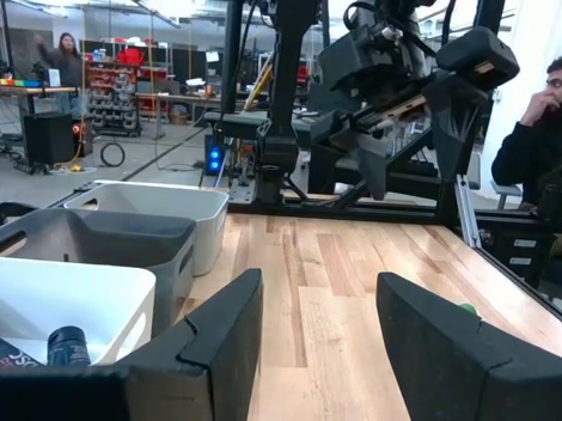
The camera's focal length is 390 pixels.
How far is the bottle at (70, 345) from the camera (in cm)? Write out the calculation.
Real span ~ 2.8 cm
Opposite edges: (48, 345), (86, 345)
Apparent span = 86 - 48 = 38 px
Depth = focal length * real span / apparent span = 390 * 2.8 / 38 = 28.7 cm
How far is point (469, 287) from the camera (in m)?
0.521
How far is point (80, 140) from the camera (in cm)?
366.2
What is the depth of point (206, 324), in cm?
7.2
